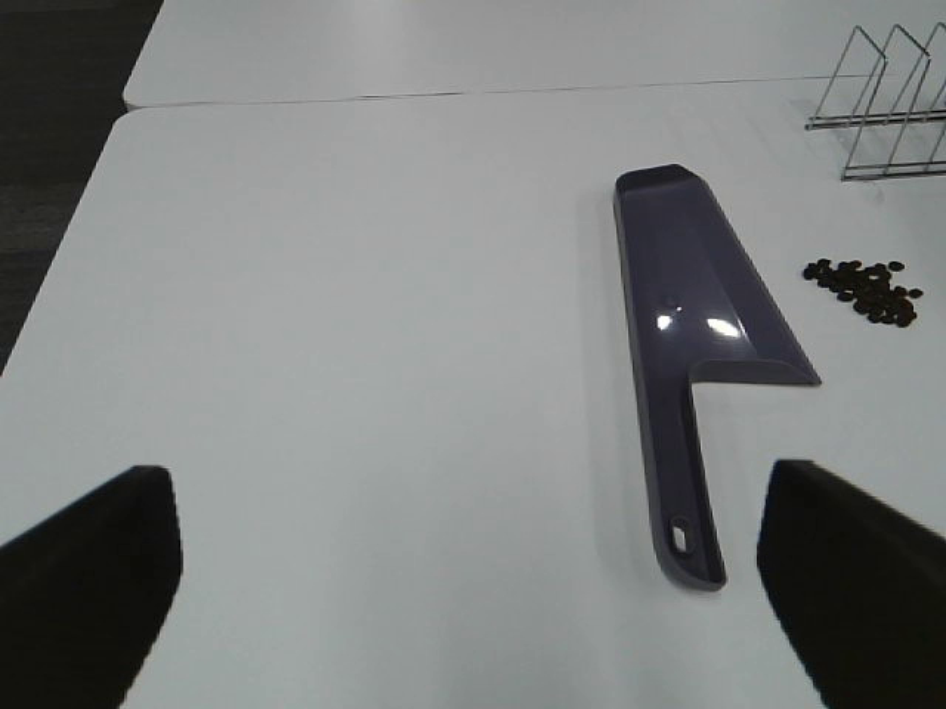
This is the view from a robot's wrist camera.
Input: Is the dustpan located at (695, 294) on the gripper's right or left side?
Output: Right.
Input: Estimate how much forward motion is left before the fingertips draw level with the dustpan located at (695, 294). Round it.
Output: 37 cm.
